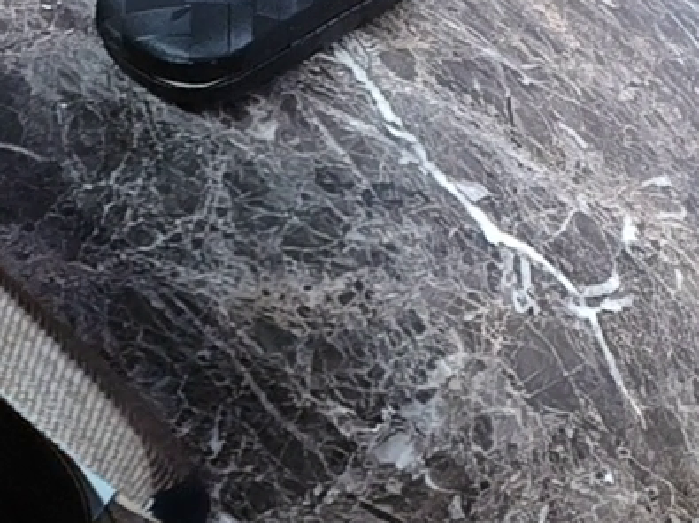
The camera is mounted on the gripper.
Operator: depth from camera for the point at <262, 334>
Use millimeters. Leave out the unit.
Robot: 166
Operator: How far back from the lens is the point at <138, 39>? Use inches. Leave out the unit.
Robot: 6.4
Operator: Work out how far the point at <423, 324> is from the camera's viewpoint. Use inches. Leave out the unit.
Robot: 7.2
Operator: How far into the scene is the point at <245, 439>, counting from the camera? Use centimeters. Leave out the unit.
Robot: 15.2
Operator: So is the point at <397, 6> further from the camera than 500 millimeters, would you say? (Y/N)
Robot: N
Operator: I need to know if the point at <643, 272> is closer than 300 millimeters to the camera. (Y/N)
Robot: Y
